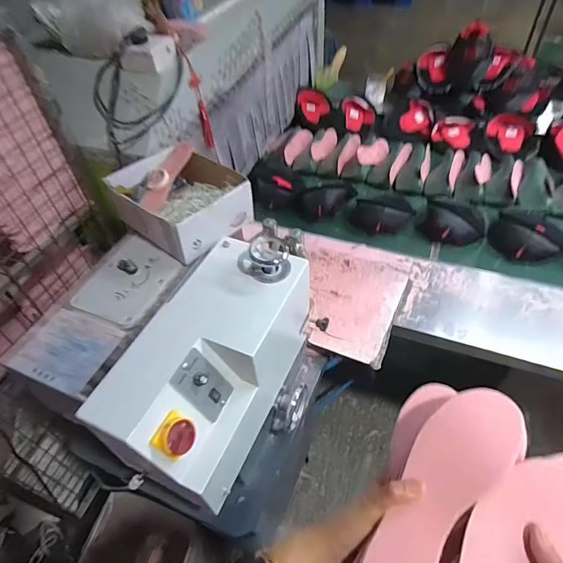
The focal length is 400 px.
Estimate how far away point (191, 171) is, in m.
0.729
